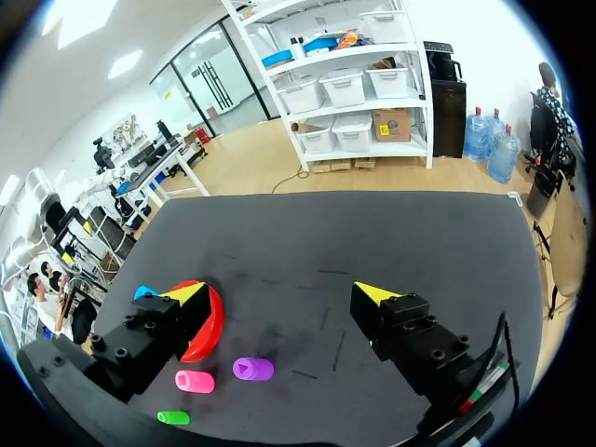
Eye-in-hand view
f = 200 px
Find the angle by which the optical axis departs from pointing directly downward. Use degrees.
44
